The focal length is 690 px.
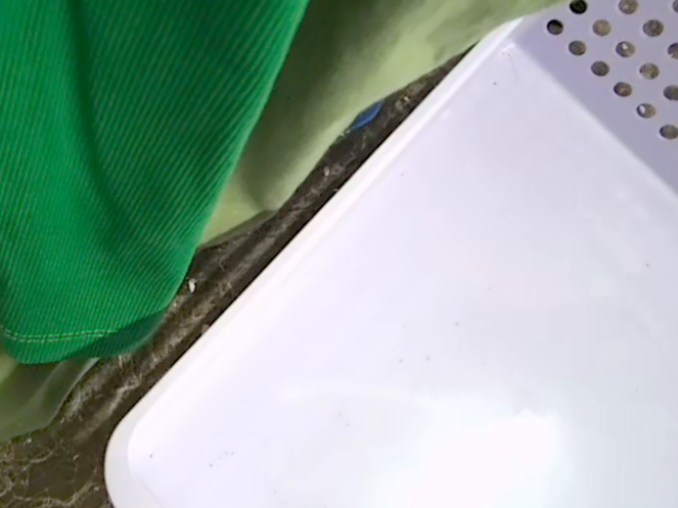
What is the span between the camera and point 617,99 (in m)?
0.42

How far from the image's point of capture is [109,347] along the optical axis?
24.3 centimetres

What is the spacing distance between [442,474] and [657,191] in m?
0.20

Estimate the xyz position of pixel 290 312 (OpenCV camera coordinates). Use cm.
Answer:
(-2.4, 2.5, 31.8)

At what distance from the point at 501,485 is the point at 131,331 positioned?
0.18m

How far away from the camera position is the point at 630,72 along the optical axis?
1.338 ft

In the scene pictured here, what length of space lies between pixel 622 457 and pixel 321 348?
148mm

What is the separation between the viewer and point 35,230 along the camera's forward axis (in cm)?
18.4

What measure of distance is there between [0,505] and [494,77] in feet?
1.05

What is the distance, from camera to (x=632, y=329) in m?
0.40

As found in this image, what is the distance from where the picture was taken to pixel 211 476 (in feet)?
0.92

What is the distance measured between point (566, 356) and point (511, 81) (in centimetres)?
13.9

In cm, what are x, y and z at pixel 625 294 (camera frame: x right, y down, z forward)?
(13.1, 2.0, 40.1)

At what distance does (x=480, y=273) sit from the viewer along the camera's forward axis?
36.8cm

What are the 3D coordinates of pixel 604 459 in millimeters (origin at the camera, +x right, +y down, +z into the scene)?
(112, 89, 364)

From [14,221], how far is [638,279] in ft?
1.06

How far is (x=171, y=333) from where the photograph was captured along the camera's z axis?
0.29 meters

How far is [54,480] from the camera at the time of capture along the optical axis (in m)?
0.25
